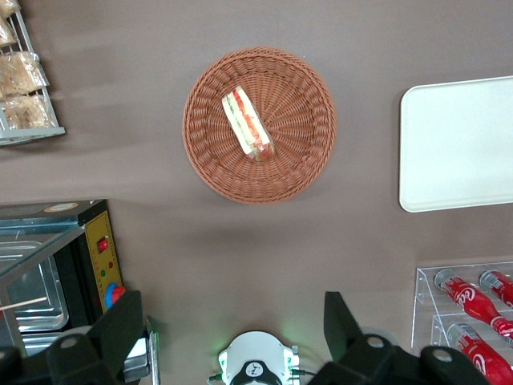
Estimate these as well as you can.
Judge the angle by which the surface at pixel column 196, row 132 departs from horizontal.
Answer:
Around 55 deg
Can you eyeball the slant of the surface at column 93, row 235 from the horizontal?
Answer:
Around 89 deg
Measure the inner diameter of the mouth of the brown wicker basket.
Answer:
Around 0.276 m
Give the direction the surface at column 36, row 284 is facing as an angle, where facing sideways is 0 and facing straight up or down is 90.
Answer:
Around 86 deg
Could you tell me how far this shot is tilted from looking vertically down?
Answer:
Around 14 deg
